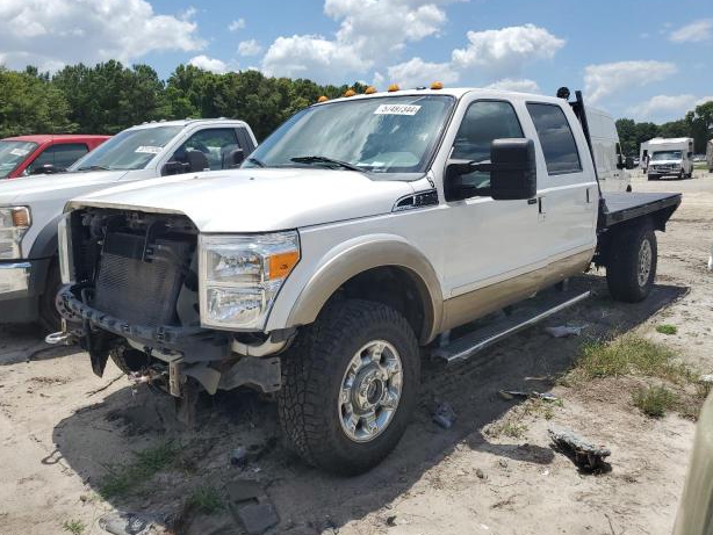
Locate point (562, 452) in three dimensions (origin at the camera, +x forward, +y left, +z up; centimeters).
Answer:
(349, -117, -105)

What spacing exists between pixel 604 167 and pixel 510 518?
1003 centimetres

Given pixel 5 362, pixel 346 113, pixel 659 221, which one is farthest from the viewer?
pixel 659 221

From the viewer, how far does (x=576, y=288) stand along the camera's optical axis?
714cm

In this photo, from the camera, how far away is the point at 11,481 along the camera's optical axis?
3.31 meters

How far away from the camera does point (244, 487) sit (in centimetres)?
310

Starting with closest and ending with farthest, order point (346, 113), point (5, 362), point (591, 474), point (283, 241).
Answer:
point (283, 241) → point (591, 474) → point (346, 113) → point (5, 362)

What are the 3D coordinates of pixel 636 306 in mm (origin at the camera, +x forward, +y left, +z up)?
(6493, -2978, -419)

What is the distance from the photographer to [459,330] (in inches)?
207

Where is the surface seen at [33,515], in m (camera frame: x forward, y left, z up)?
(3.00, 1.60, -1.23)

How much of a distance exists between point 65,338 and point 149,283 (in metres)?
0.86

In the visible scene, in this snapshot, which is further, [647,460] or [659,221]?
[659,221]

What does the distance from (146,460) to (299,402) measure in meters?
1.11

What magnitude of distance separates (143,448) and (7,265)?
8.13ft

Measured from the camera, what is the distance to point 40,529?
289 cm

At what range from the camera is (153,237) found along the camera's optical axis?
10.5 feet

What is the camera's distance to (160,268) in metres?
3.11

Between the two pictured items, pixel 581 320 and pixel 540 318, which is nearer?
pixel 540 318

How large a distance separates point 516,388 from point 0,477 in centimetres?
330

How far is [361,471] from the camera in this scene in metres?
3.20

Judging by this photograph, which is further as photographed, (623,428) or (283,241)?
(623,428)

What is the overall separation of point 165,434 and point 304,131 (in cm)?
224

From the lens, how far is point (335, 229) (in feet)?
9.71
